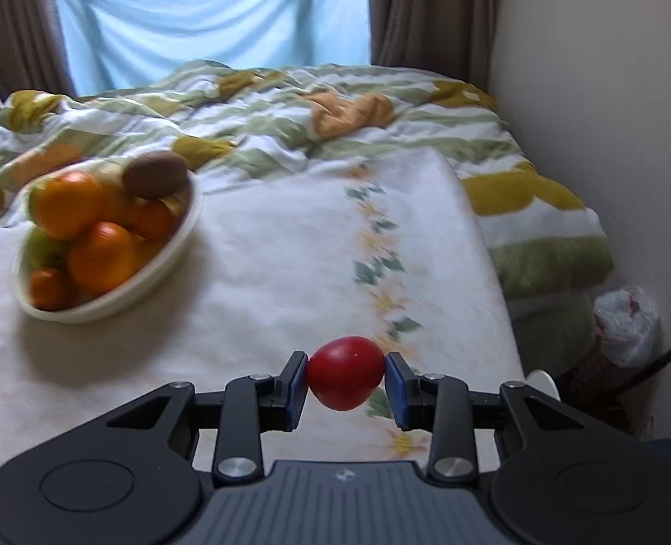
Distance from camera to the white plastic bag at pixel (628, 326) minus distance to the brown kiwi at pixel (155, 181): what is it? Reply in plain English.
Relative to the camera, the white plastic bag at pixel (628, 326) is deeper than the brown kiwi at pixel (155, 181) by 8.8 in.
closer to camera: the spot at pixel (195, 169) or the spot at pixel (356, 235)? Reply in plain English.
Checking the spot at pixel (195, 169) against the spot at pixel (356, 235), the one with less depth is the spot at pixel (356, 235).
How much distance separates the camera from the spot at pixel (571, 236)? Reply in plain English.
Relative to the camera, the spot at pixel (571, 236) sits at a depth of 15.8 in.
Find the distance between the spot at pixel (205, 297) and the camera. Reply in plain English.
Seen from the camera, the spot at pixel (205, 297) lies at a depth of 9.7 in.
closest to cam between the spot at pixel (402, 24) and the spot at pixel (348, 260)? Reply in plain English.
Between the spot at pixel (402, 24) and the spot at pixel (348, 260), the one that comes first in depth is the spot at pixel (348, 260).
